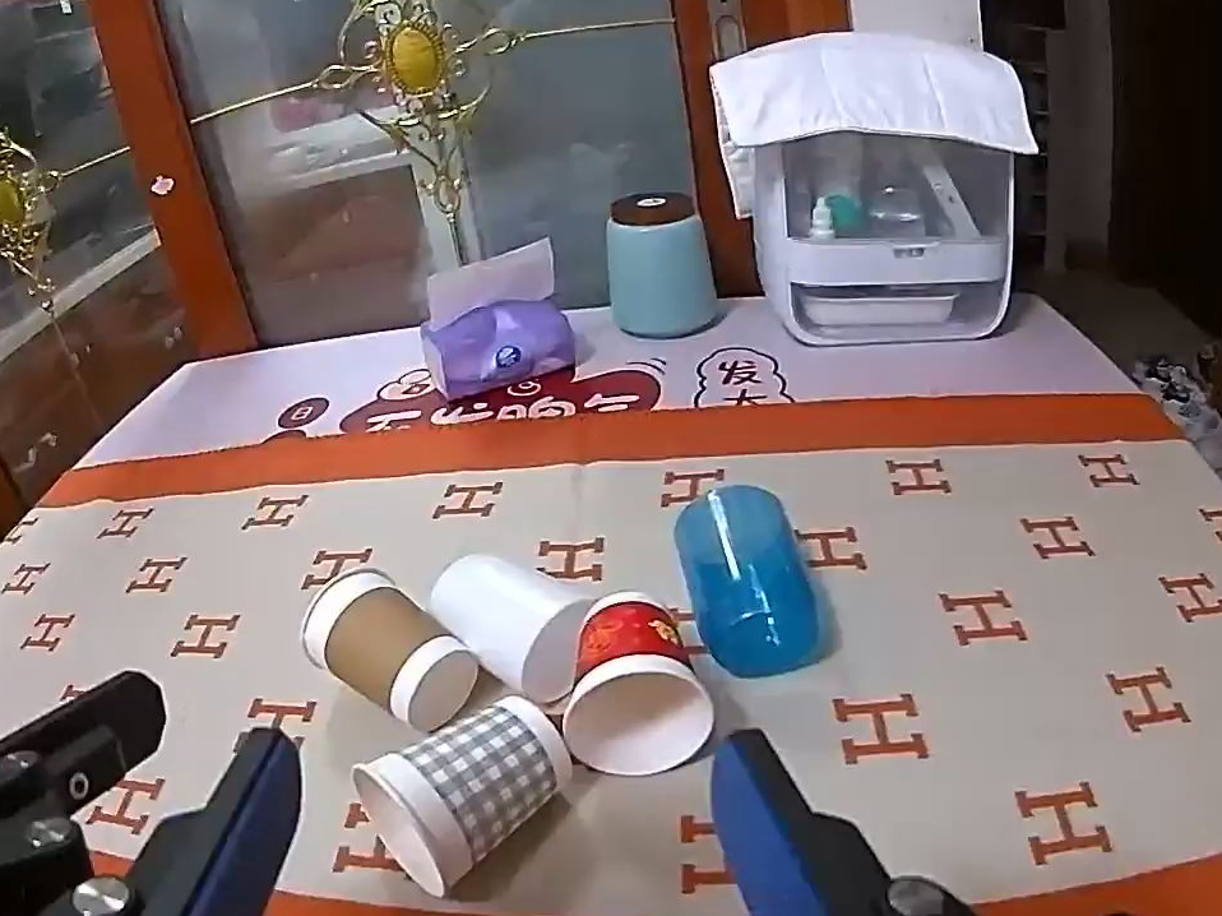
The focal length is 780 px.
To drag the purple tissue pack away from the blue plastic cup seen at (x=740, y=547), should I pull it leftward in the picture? yes
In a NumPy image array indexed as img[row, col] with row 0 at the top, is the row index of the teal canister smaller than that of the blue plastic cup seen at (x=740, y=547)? yes
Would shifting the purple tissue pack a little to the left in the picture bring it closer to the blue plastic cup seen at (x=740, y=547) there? no
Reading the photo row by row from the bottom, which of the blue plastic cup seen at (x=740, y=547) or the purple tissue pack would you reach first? the blue plastic cup
